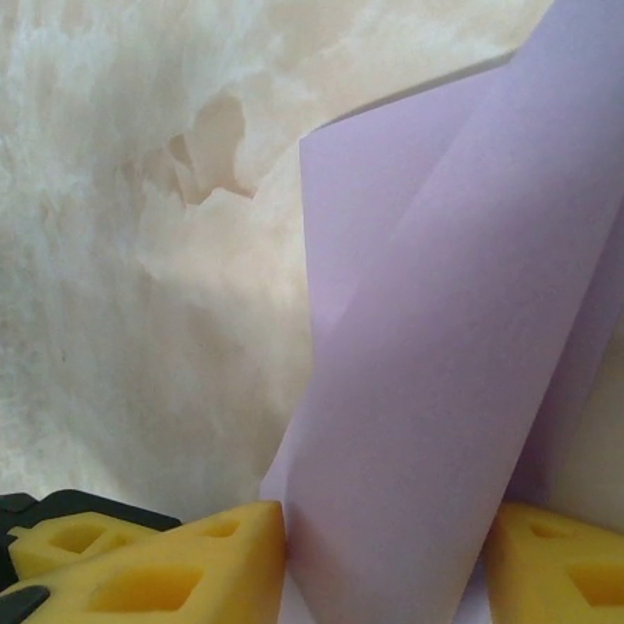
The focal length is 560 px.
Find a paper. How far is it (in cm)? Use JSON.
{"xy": [474, 234], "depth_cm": 7.6}
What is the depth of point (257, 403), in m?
0.145
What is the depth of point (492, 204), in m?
0.074
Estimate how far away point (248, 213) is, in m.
0.139
